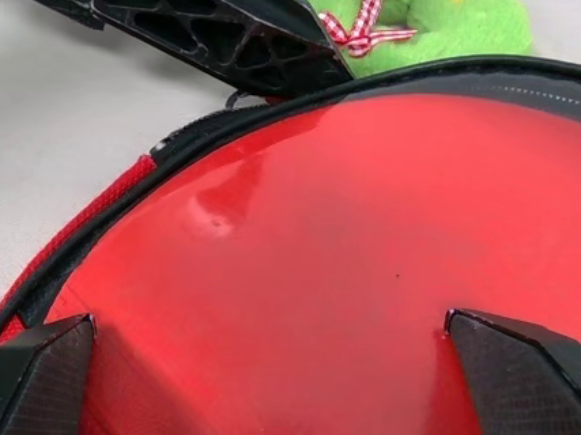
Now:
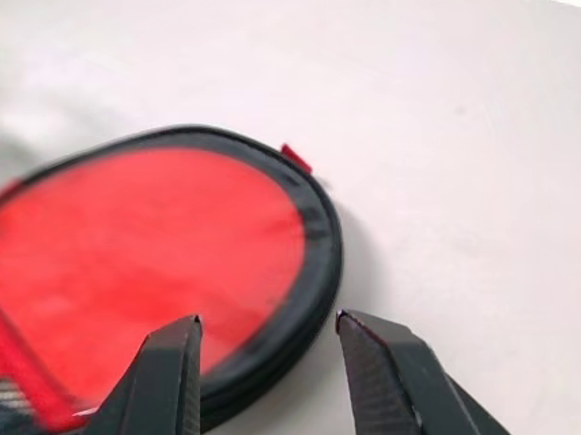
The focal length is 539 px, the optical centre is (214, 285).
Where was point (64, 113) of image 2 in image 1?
hidden
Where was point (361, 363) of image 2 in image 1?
on the gripper
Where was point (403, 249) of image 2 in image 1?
out of view
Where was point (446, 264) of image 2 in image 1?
out of view
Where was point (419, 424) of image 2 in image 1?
on the gripper
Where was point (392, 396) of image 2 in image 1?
on the gripper
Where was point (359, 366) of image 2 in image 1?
on the gripper
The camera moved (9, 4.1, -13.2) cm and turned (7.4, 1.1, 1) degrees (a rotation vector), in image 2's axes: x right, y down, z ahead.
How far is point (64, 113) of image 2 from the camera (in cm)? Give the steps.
Same point in image 1: hidden, so can't triangulate
Estimated depth ≈ 34.9 cm
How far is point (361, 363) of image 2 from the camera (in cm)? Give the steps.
Same point in image 1: it moves with the camera, so can't triangulate
Estimated depth ≈ 8.9 cm
